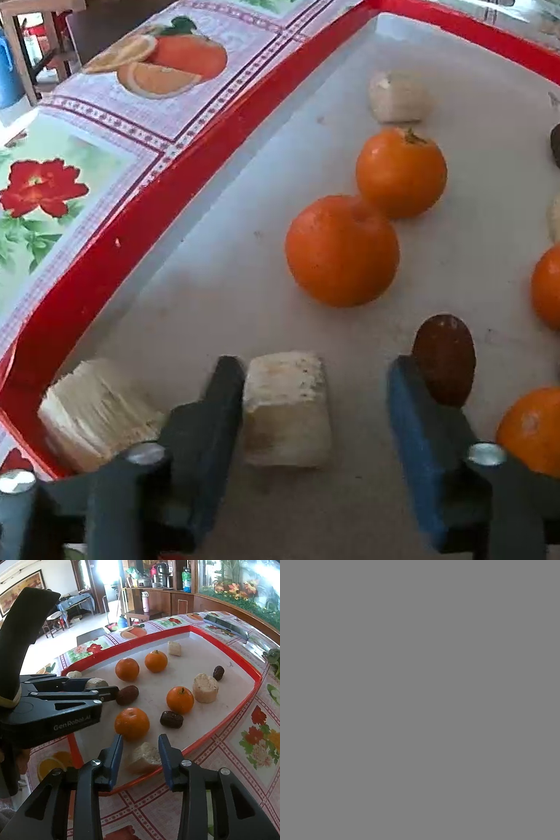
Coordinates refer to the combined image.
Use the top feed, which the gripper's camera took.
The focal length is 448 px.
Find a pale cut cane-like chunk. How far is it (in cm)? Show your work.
Position in the image: (287, 408)
Opposite edges: (244, 409), (329, 409)
Apparent size = 329 − 244 = 85 px
Actual size ≈ 2.1 cm
Depth = focal length × actual size / apparent size = 448 × 2.1 / 85 = 11.1 cm
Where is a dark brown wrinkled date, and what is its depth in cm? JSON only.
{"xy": [444, 360], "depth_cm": 11.8}
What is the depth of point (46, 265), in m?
0.15
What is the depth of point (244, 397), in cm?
10.4
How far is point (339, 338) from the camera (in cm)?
14.2
